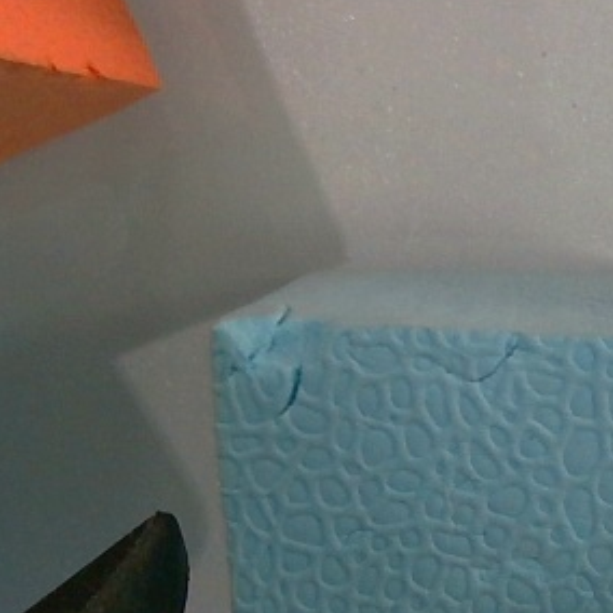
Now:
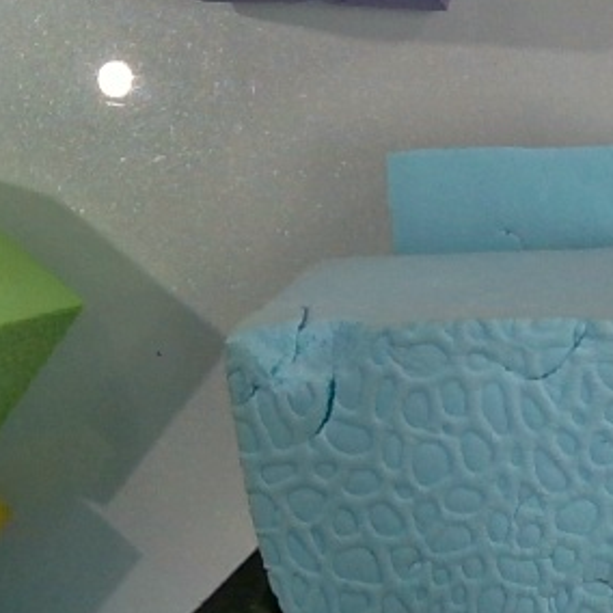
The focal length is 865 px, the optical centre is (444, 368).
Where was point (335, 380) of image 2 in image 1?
moved
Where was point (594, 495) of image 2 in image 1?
moved
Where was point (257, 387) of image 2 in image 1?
moved
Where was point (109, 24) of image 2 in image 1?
out of view
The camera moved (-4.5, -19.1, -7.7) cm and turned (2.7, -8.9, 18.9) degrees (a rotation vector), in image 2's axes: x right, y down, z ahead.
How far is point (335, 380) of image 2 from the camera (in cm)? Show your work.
Same point in image 1: it moved, so can't triangulate
Estimated depth: about 7.5 cm
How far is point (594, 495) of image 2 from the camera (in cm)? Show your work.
Same point in image 1: it moved, so can't triangulate
Estimated depth: about 7.8 cm
